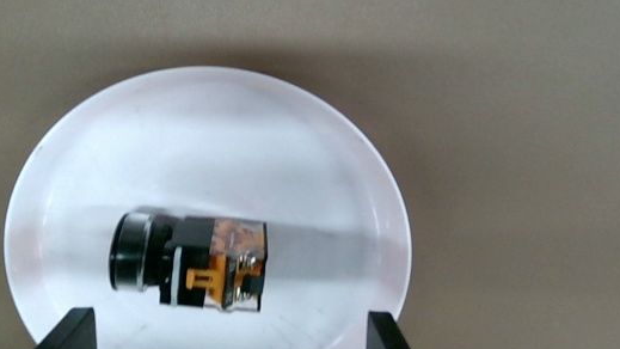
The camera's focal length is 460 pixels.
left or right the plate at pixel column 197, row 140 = left
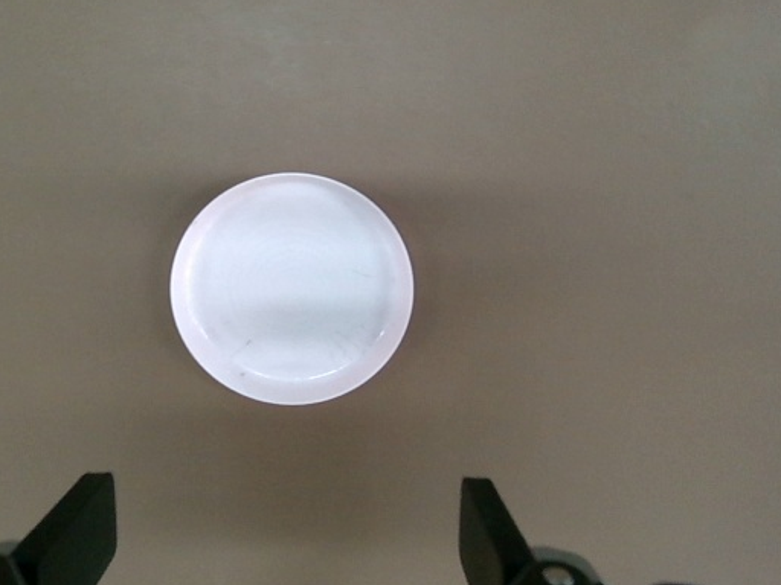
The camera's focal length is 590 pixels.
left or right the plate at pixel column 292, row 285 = left
